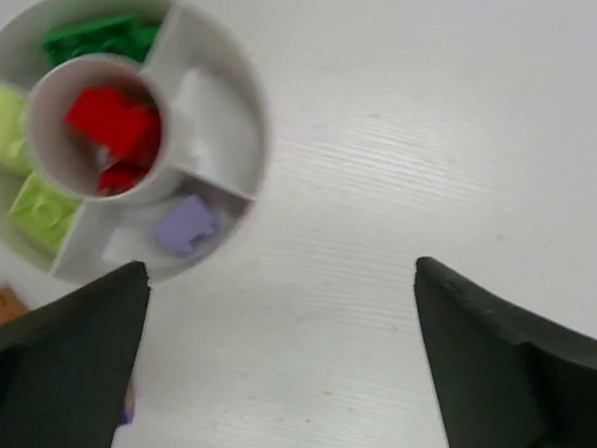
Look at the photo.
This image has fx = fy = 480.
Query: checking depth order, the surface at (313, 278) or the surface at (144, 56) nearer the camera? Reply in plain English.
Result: Comparing the surface at (313, 278) with the surface at (144, 56), the nearer to the camera is the surface at (144, 56).
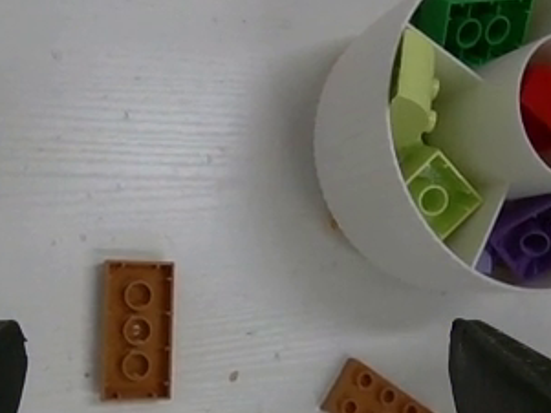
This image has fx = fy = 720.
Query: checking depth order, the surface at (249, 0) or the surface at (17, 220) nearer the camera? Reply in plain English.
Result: Comparing the surface at (249, 0) with the surface at (17, 220), the nearer to the camera is the surface at (17, 220).
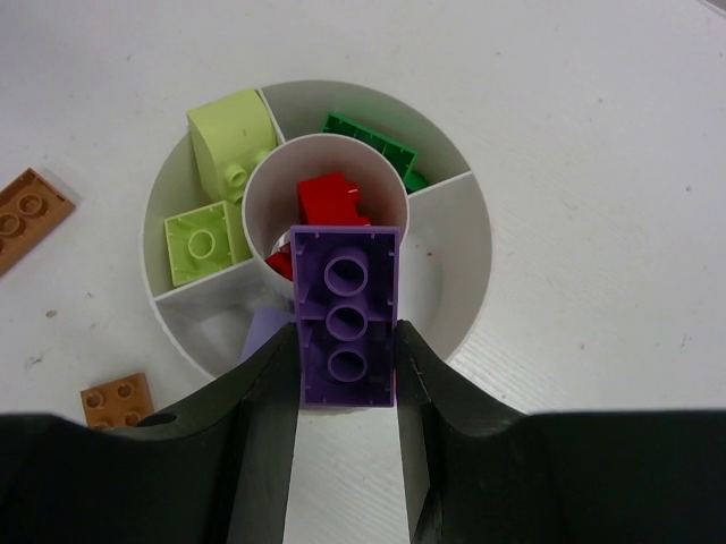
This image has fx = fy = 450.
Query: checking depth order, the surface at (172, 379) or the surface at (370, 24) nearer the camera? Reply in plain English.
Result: Comparing the surface at (172, 379) with the surface at (370, 24), the nearer to the camera is the surface at (172, 379).
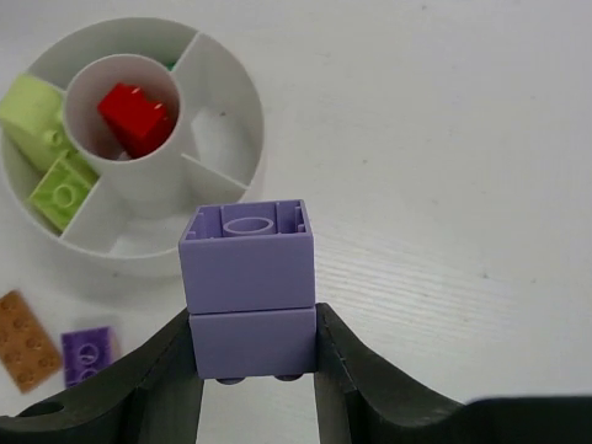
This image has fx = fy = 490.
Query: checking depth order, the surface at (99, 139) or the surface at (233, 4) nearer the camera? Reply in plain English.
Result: Comparing the surface at (99, 139) with the surface at (233, 4), the nearer to the camera is the surface at (99, 139).
